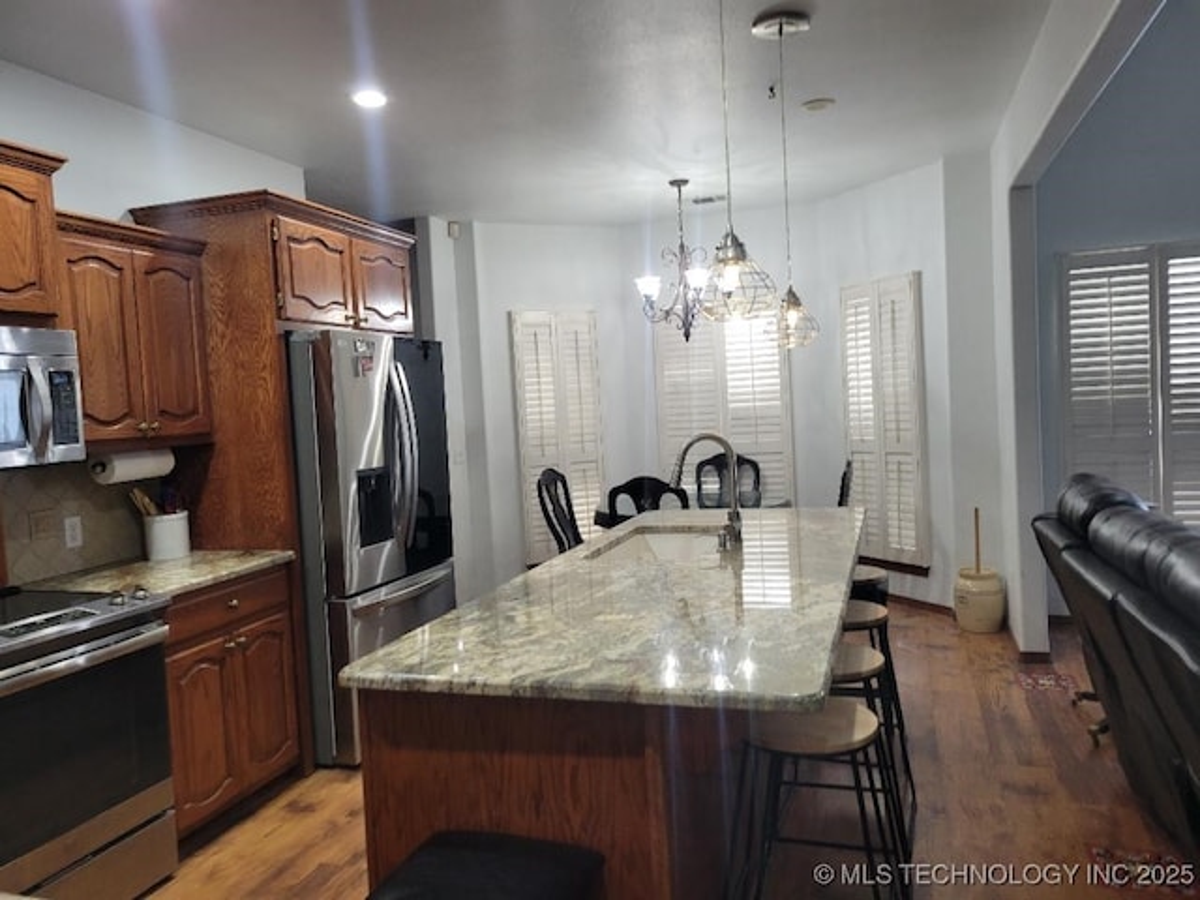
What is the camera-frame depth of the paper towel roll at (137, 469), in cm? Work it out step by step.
Opposite edges: (90, 473), (175, 460)
Actual size across the line of sight ≈ 31.6 cm
Size in the image = √((175 − 90)² + (473 − 460)²) = 86 px
Focal length ≈ 890 px
Distance = focal length × actual size ÷ size in the image = 890 × 31.6 ÷ 86 = 327.0 cm
